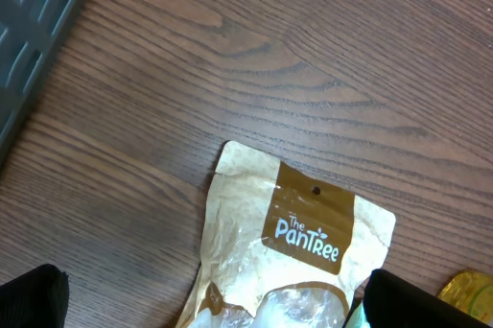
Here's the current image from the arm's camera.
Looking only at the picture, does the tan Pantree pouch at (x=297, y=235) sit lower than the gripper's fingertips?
No.

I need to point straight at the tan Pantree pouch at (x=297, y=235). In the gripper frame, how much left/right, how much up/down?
Shift 60 mm to the right and 60 mm down.

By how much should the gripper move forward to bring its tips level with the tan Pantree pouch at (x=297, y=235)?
Estimated 103 mm.

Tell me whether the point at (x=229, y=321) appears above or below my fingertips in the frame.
In the frame, the point at (x=229, y=321) is below the fingertips.

